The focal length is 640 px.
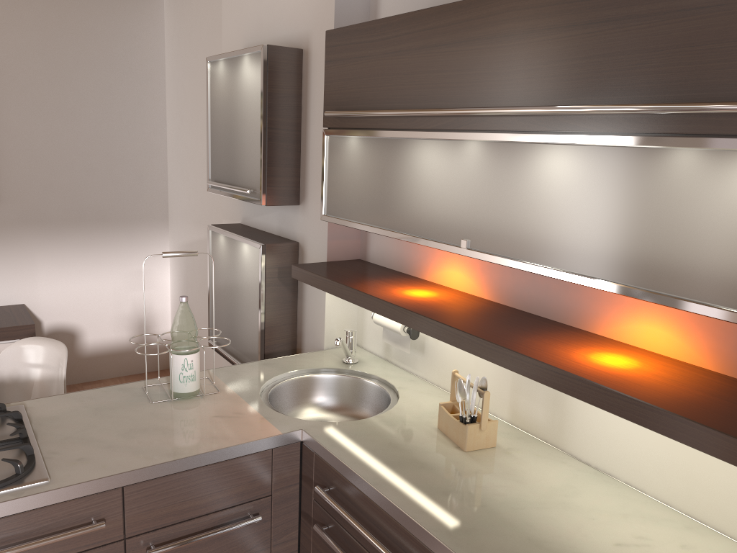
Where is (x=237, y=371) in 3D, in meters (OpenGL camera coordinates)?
(-0.46, -0.33, -2.24)

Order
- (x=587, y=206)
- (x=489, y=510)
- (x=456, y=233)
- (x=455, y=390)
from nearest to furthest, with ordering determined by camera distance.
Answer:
(x=587, y=206) → (x=489, y=510) → (x=456, y=233) → (x=455, y=390)

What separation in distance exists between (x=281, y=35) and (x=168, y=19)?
1.97 metres

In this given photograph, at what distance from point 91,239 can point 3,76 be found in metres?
1.09

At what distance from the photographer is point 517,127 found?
1386 mm

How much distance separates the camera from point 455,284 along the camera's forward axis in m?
2.06

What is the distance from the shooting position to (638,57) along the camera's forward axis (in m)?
1.14

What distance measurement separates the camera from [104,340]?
4420 mm

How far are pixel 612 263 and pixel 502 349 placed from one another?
0.37 m

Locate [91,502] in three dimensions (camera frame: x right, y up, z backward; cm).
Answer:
(-66, -54, -151)

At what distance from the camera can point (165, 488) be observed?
1.61 m

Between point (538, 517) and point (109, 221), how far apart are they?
12.0ft

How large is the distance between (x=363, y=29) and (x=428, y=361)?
109 cm

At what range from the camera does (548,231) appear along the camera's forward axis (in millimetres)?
1347

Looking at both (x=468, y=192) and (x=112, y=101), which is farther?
(x=112, y=101)

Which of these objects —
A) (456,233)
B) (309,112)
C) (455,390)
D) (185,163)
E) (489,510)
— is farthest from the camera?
(185,163)

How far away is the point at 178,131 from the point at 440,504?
3.39 meters

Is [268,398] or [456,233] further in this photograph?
[268,398]

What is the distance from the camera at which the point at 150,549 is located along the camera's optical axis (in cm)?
162

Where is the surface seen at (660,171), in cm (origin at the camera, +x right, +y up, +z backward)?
(52, 19, -113)

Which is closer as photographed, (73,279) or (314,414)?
(314,414)

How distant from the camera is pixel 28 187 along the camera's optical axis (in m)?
3.98

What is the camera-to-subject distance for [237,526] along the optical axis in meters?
1.72
